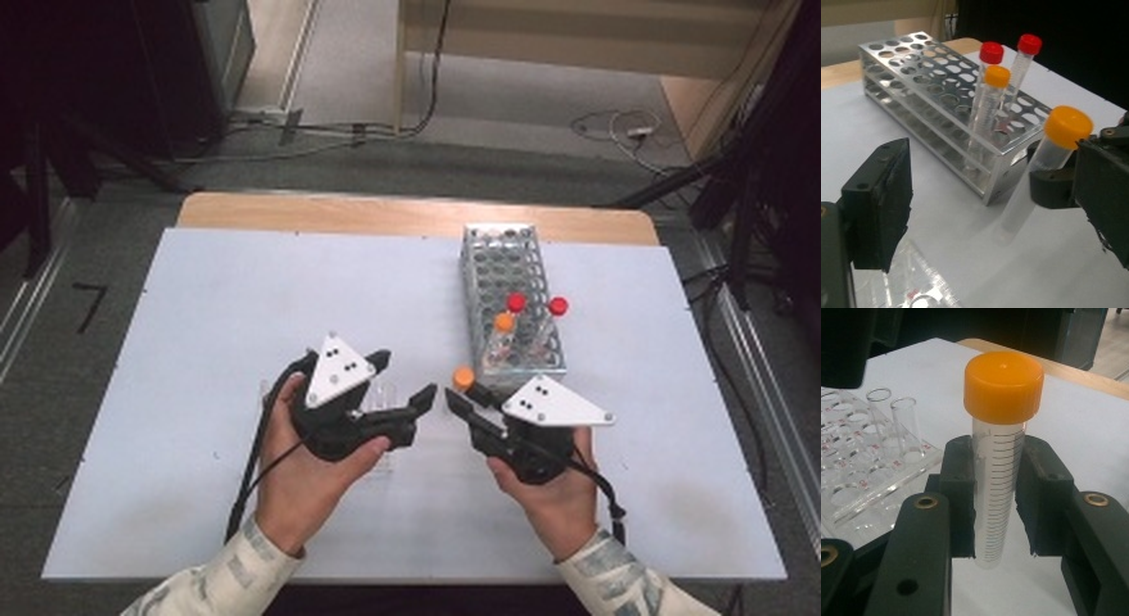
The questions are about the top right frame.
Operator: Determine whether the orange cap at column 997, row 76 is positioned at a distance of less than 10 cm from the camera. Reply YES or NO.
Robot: NO
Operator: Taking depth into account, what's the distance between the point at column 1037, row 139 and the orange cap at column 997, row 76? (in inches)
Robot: 3.2 in
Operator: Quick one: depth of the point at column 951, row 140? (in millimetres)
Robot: 283 mm
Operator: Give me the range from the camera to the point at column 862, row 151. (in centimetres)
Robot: 31.1 cm
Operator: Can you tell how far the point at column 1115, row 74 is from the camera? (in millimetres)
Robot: 1047 mm
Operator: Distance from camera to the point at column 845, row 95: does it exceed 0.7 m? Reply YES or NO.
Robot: NO
